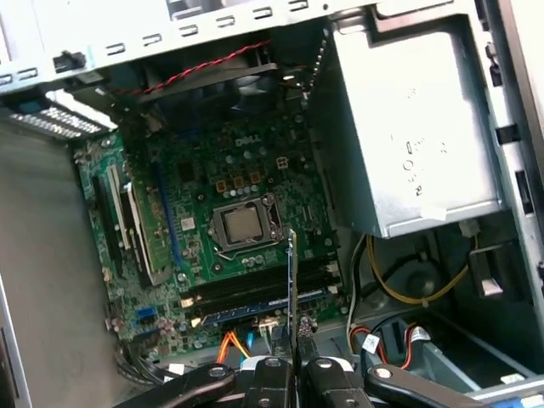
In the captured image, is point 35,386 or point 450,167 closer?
point 450,167

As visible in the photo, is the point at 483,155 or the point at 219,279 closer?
the point at 483,155

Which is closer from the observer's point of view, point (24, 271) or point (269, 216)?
point (24, 271)

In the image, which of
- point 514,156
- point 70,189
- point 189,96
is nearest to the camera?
point 514,156

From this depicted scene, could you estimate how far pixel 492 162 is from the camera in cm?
20.7

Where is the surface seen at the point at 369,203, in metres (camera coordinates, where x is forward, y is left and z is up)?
(0.219, -0.064, 0.003)

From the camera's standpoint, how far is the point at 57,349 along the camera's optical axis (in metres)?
0.27

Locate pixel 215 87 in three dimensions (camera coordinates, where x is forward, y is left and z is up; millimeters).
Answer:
(234, 38, 84)

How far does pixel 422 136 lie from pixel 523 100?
5.8cm

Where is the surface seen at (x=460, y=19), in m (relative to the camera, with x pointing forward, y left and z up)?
(0.202, -0.115, 0.114)

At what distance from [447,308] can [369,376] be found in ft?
0.97

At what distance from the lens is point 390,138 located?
208 millimetres

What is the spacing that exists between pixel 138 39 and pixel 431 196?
0.20 m

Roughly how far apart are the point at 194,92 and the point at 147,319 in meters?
0.24

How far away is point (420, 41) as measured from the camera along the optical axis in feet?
0.68

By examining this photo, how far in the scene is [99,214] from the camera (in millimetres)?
351

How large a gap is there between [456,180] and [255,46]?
149 millimetres

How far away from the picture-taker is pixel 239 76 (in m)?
0.21

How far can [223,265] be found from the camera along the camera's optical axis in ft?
1.15

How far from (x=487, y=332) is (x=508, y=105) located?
0.631 feet

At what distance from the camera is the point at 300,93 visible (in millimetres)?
328

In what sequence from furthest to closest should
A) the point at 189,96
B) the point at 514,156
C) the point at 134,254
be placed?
the point at 134,254 > the point at 189,96 > the point at 514,156

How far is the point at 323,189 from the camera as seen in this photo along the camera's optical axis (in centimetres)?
35.2
